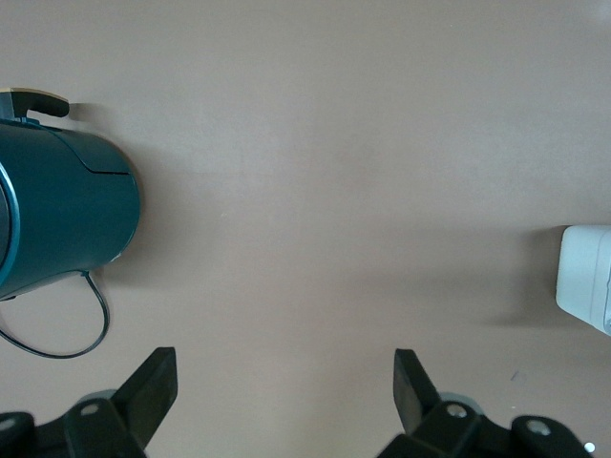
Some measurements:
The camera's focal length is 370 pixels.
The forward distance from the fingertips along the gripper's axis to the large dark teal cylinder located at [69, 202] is 0.291 meters.
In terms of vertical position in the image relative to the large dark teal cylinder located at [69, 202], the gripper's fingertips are further down.
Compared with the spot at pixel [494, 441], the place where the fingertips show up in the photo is higher.
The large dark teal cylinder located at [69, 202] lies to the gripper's left.
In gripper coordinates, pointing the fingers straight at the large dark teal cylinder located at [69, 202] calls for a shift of 0.283 meters to the left and 0.074 meters up.
